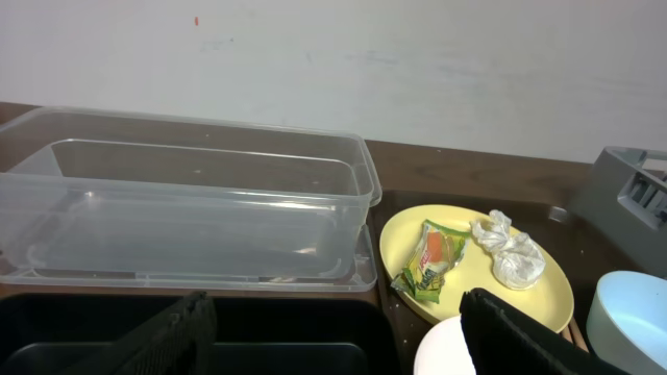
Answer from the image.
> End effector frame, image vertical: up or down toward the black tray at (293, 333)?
Down.
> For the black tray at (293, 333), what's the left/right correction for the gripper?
Left by 32 mm.
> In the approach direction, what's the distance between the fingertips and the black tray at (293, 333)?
110 mm.
